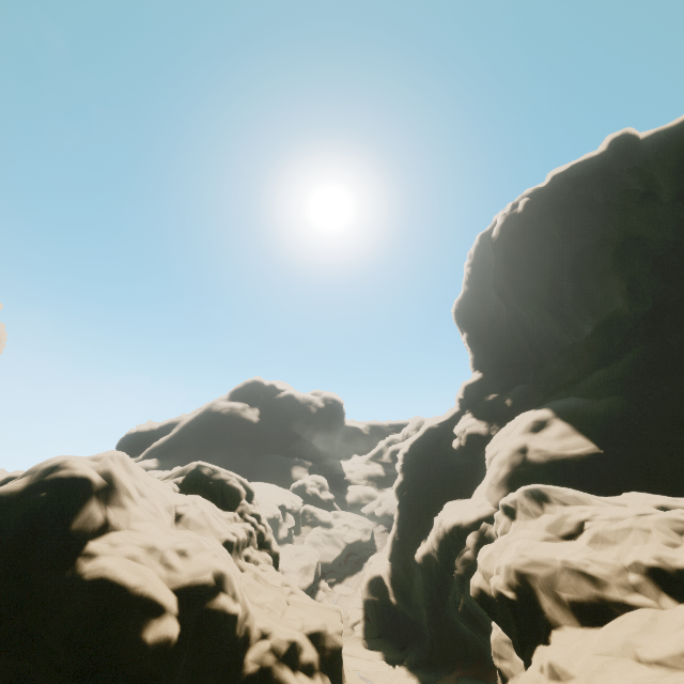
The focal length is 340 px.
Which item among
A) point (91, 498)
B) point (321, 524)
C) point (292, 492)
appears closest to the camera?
point (91, 498)

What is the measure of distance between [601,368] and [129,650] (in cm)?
3538

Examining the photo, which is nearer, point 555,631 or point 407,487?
point 555,631

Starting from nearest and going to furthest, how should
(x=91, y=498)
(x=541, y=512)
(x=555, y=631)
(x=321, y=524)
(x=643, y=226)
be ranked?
(x=91, y=498) → (x=555, y=631) → (x=541, y=512) → (x=643, y=226) → (x=321, y=524)

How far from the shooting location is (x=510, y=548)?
13180 millimetres

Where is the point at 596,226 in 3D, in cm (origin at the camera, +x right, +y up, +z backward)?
(2347, 1068, -3148)

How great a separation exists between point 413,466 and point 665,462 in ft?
77.1

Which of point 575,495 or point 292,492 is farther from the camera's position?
point 292,492

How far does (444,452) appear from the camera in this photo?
3556 centimetres

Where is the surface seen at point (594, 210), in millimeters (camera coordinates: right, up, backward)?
(23477, 12260, -31766)

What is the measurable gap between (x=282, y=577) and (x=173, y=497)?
5578 millimetres

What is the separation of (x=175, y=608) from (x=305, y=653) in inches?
183

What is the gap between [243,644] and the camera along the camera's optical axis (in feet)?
29.4

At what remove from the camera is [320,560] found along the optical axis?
46.4m

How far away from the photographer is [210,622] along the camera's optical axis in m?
7.86

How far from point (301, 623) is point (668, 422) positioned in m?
23.1

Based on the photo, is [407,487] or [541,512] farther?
[407,487]

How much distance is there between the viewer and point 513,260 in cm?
3500

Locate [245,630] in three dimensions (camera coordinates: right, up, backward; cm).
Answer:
(-257, -765, -908)

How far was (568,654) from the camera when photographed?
29.0 feet

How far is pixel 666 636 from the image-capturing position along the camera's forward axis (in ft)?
26.9

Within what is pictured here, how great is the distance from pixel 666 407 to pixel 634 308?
13.0 metres

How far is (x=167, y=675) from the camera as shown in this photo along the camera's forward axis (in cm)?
687
